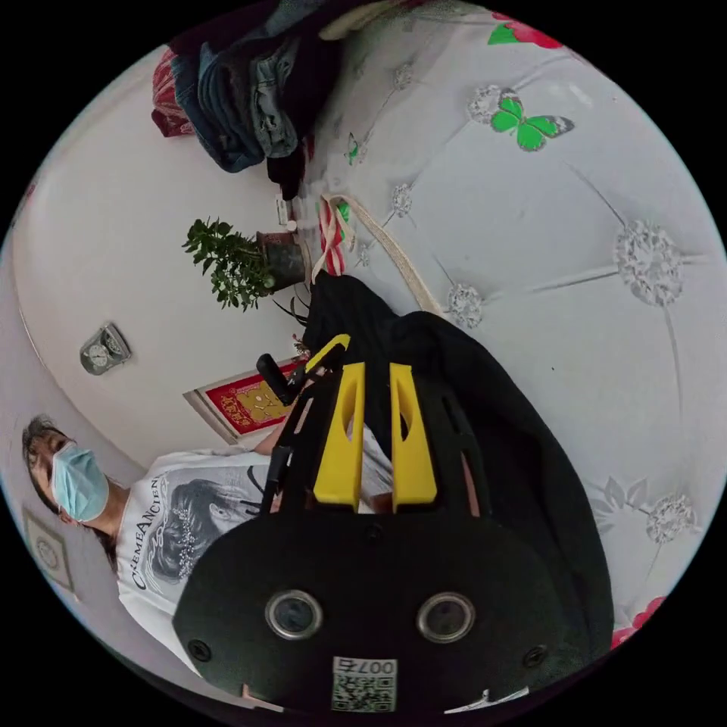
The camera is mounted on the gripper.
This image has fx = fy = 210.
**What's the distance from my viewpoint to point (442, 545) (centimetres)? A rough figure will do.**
4 cm.

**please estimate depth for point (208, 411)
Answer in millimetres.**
1501 mm.

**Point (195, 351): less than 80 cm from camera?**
No.

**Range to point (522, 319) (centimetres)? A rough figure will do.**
10 cm.

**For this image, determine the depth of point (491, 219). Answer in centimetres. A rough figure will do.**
9 cm.

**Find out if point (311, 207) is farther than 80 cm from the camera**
No.

